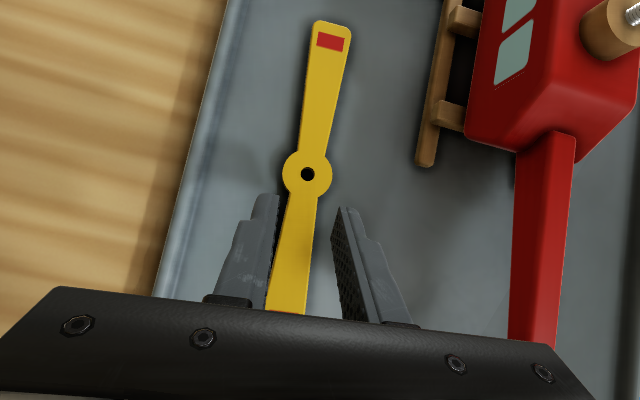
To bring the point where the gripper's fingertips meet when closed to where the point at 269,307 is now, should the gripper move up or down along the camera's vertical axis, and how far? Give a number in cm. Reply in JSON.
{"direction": "down", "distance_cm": 5.6}

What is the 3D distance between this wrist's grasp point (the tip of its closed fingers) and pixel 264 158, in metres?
0.06

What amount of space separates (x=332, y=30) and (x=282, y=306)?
7.17 inches

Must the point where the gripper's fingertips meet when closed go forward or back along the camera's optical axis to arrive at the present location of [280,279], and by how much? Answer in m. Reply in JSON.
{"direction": "forward", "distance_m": 0.030}

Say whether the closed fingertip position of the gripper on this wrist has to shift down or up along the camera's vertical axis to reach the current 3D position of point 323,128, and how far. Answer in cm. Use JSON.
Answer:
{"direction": "up", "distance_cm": 5.5}

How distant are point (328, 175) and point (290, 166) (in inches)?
0.98

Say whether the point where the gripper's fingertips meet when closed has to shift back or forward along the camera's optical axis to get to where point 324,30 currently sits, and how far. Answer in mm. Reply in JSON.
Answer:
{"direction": "forward", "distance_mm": 47}

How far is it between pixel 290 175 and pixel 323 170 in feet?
0.07

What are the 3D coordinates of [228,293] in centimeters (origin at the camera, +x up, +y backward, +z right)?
(-2.5, -8.1, -2.5)

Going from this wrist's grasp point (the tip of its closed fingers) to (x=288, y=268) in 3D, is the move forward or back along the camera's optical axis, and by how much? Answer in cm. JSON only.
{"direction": "forward", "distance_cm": 3.1}

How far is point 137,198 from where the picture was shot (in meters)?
0.19

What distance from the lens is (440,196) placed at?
212 mm

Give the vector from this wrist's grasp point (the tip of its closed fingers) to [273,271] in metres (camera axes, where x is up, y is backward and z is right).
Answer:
(-0.035, -0.029, -0.021)

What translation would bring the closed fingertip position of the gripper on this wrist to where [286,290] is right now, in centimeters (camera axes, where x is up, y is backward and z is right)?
(-4.6, -3.0, -1.3)

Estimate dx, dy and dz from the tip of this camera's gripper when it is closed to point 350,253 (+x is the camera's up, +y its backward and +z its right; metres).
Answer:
(-0.012, 0.037, 0.019)

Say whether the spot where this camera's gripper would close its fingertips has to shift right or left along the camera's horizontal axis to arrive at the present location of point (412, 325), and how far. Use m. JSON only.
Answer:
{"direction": "right", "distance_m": 0.033}

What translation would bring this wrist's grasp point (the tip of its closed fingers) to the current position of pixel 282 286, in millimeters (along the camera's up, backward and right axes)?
(-44, -29, -16)

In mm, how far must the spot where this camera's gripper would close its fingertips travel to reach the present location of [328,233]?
48

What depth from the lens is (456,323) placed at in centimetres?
20.6

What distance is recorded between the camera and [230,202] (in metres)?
0.19
